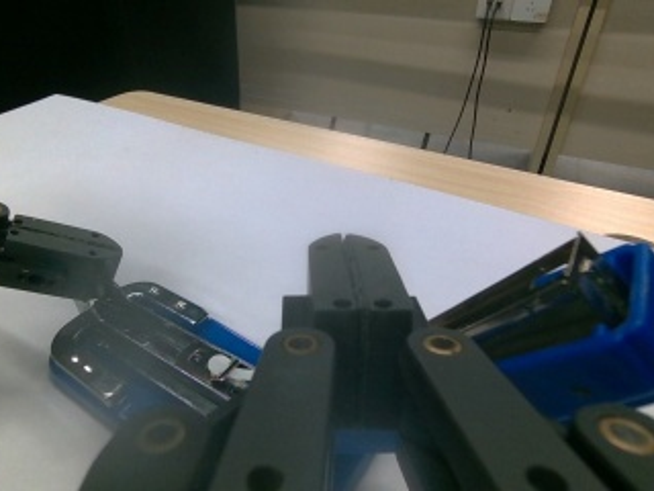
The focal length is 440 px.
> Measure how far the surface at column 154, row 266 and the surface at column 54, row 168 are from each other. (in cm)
16.3 cm
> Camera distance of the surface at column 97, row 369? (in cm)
16.3 cm
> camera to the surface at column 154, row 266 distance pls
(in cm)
23.5 cm
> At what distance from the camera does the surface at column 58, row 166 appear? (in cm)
33.1 cm
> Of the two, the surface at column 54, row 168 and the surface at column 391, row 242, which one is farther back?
The surface at column 54, row 168
